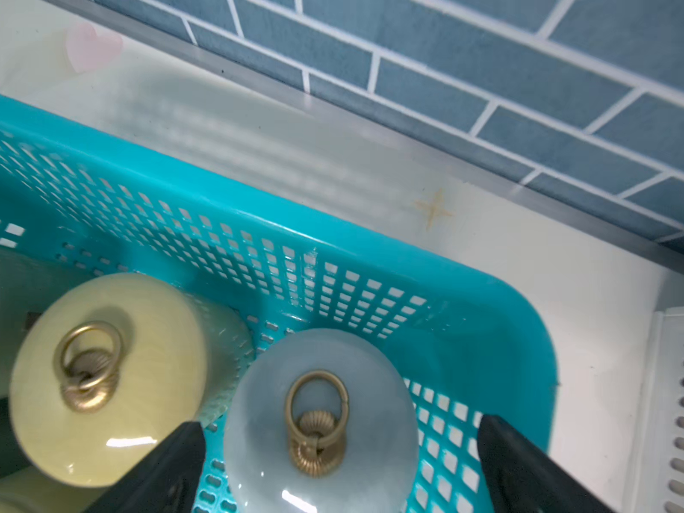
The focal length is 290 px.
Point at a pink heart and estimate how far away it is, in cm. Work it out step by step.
Pixel: (94, 48)
Edges: (66, 51), (121, 38)
Span in the image = √((121 - 66)² + (51 - 38)²) = 57 px
Physical span ≈ 5.4 cm
Depth = focal length × physical span / span in the image = 290 × 5.4 / 57 = 27.5 cm
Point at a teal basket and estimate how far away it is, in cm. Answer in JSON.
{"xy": [31, 182], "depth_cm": 16.8}
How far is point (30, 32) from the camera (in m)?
0.283
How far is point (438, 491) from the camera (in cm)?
14.2
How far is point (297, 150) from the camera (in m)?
0.258
